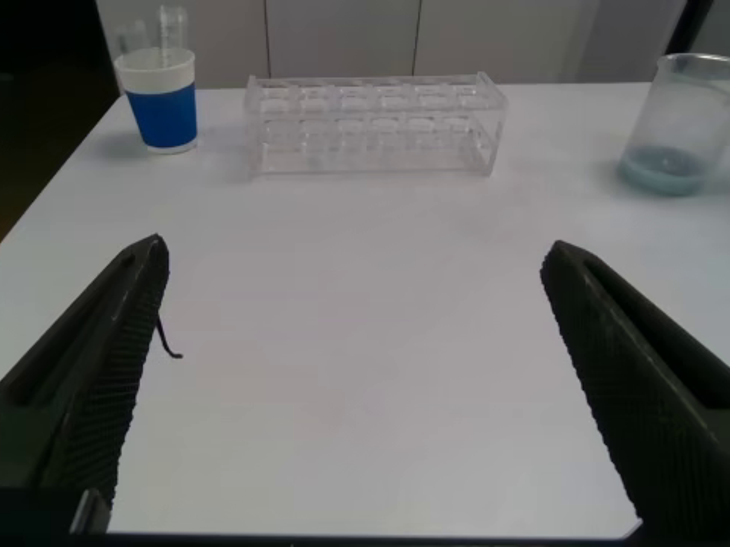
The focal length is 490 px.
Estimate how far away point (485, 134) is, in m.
0.460
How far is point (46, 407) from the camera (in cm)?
7.2
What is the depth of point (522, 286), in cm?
35.9
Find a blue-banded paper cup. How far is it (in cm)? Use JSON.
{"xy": [157, 75], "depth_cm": 46.5}
